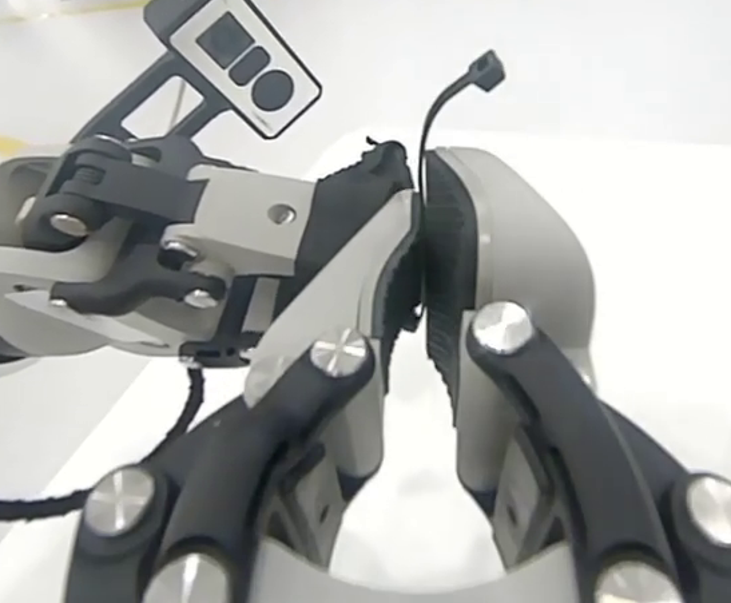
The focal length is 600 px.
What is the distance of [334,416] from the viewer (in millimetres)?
84

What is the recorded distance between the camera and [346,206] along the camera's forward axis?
0.140 m

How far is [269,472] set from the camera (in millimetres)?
79

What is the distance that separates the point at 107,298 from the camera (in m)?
0.151

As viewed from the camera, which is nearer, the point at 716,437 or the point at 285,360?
the point at 285,360

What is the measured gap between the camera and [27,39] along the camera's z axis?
14.608 ft

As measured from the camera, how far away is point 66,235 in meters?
0.150

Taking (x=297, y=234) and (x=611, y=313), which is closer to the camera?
(x=297, y=234)

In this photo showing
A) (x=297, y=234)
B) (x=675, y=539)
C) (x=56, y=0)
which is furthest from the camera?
(x=56, y=0)

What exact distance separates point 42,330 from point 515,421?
0.495 ft

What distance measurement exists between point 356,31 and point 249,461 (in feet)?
8.181

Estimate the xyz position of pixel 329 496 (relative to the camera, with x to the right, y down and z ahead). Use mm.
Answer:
(-4, 26, 90)

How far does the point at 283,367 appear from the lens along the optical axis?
0.288 ft

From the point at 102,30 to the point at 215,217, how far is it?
4534 millimetres

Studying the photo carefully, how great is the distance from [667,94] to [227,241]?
5.029 ft

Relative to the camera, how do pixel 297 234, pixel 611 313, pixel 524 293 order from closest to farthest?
1. pixel 524 293
2. pixel 297 234
3. pixel 611 313

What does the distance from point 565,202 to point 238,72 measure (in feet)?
0.983

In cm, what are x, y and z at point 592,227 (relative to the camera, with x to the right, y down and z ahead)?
(16.5, -5.5, 41.5)

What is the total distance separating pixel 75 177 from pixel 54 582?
396 mm

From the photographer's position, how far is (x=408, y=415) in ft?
1.305

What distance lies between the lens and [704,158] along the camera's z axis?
0.402 m

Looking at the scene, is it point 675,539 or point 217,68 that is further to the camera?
point 217,68

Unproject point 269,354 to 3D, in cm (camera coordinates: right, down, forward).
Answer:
(-1.3, 0.7, 9.0)
